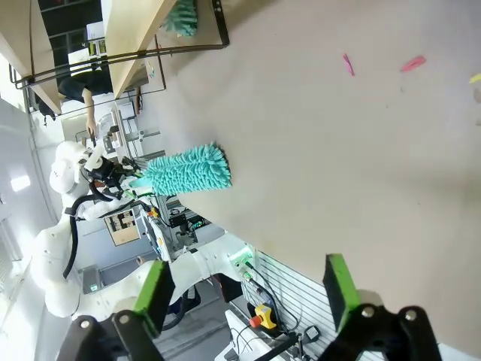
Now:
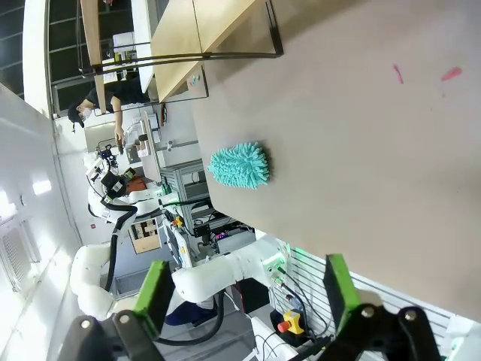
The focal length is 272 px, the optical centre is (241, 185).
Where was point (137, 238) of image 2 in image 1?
[115, 229]
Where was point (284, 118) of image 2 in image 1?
[233, 113]
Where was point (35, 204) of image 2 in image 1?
[14, 201]
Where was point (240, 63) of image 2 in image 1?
[191, 55]
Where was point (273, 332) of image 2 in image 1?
[247, 326]
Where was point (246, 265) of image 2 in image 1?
[212, 261]
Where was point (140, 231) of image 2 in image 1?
[117, 223]
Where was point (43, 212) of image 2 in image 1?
[22, 209]
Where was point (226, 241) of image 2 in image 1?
[203, 230]
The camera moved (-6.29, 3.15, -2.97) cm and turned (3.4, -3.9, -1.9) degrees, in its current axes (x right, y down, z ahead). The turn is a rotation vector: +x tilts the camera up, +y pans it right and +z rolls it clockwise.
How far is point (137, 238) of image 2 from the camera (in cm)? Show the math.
In image 1: (115, 229)
Lens distortion: too large to triangulate
Depth by eye ≈ 294.0 cm
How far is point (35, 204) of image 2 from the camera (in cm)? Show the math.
In image 1: (14, 201)
Lens distortion: too large to triangulate
Depth by eye ≈ 324.5 cm
